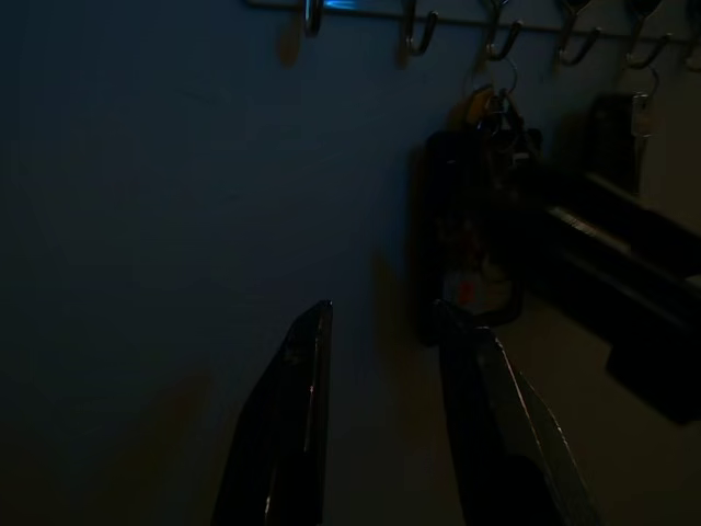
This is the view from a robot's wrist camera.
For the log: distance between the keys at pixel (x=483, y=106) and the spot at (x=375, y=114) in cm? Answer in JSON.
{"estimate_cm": 4.7}

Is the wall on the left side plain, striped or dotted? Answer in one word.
Plain

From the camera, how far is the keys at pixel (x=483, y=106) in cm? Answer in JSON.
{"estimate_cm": 18.7}

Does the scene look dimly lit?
Yes, it's very dark.

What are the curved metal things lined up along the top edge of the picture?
They are metal hooks mounted in a row on the wall.

